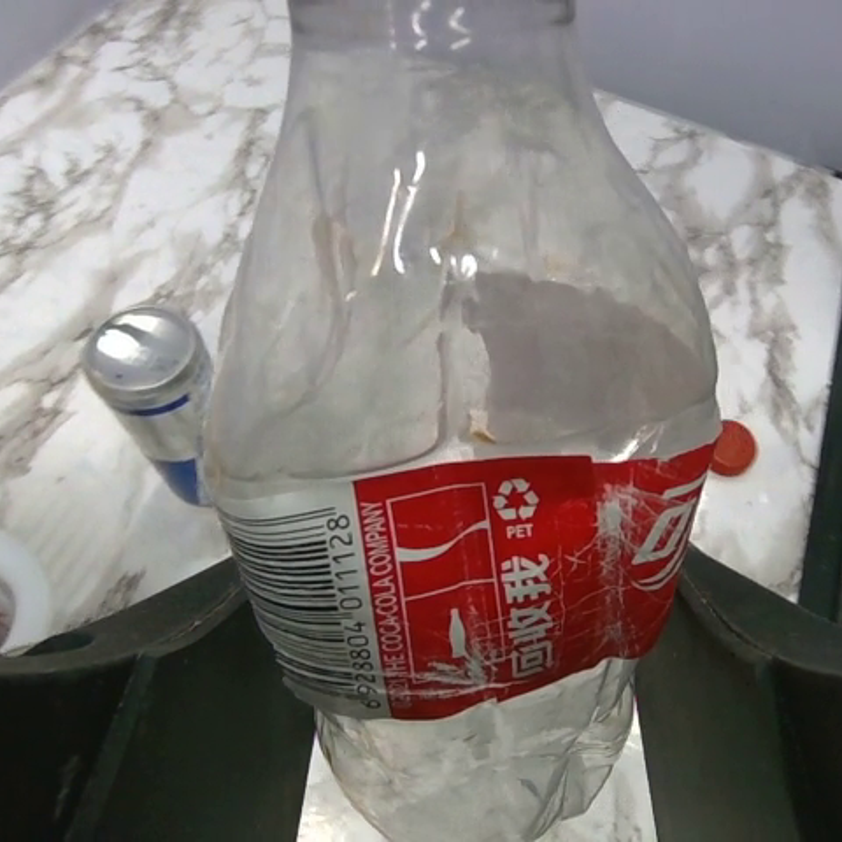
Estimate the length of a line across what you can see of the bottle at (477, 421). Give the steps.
True span ≈ 5.7 cm
Edges: (209, 421), (718, 421)
Apparent span = 718 - 209 = 509 px
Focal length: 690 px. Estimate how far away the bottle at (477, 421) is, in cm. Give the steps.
Distance from the camera = focal length * true span / apparent span = 690 * 5.7 / 509 = 7.7 cm
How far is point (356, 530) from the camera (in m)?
0.07
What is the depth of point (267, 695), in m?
0.10
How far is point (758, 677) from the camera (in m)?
0.07
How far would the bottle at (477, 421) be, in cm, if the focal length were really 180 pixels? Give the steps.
Distance from the camera = focal length * true span / apparent span = 180 * 5.7 / 509 = 2.0 cm
